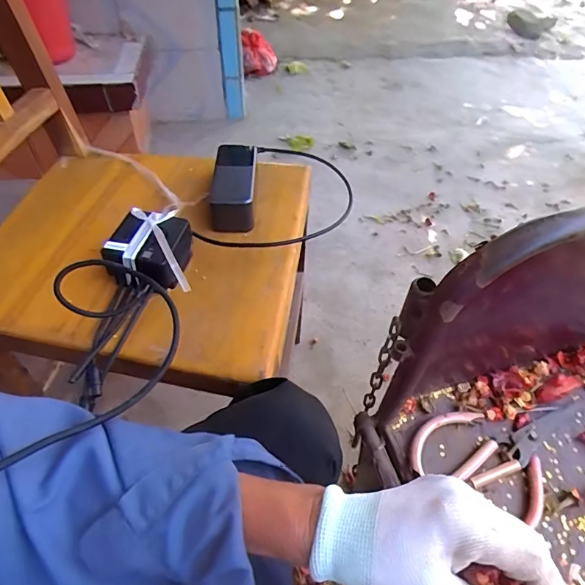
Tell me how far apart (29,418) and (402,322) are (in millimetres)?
278

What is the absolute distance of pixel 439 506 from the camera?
0.233 meters

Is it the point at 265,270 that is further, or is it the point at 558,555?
the point at 265,270

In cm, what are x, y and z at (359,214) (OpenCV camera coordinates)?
(19.9, -23.2, 128.4)

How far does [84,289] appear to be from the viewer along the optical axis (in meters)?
0.501

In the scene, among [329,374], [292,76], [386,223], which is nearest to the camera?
[329,374]

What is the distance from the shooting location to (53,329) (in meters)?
0.462

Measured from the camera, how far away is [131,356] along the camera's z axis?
447 millimetres

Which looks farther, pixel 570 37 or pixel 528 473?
pixel 570 37

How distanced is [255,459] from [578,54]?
252.3cm

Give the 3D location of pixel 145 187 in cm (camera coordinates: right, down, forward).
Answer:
(-21.0, -14.9, 61.7)

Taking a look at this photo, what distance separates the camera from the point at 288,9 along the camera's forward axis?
2.225m

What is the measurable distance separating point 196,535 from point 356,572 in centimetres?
10.5

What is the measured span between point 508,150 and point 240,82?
0.961 m

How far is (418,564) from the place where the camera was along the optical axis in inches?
8.86

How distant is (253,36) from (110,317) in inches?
65.57

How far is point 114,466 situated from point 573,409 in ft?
1.361

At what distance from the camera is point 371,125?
62.31 inches

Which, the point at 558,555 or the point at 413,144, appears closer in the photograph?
the point at 558,555

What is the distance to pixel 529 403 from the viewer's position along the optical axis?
0.416 meters

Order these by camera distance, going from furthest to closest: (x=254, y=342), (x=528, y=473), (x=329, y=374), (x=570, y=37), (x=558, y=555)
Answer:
(x=570, y=37)
(x=329, y=374)
(x=254, y=342)
(x=528, y=473)
(x=558, y=555)

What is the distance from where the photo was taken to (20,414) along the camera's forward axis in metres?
0.307

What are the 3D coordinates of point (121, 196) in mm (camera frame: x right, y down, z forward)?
(-240, -135, 607)
